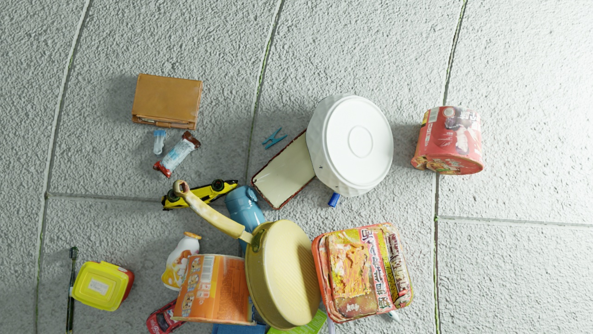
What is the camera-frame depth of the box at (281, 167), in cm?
85.0
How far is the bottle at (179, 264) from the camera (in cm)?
82.7
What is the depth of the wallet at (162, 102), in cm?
87.6
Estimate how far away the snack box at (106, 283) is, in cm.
80.7
